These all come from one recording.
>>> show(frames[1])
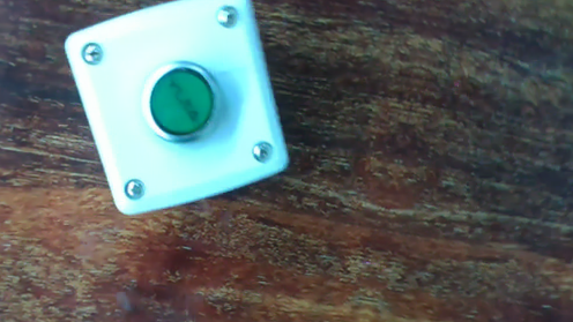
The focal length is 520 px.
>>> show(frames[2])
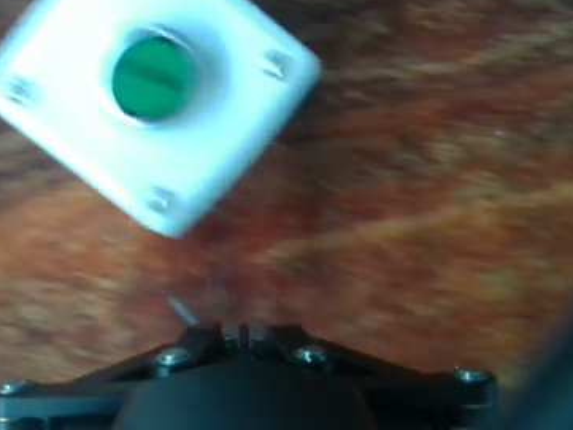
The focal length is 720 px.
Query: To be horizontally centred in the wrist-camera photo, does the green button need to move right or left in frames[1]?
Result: right
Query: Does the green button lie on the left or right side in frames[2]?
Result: left
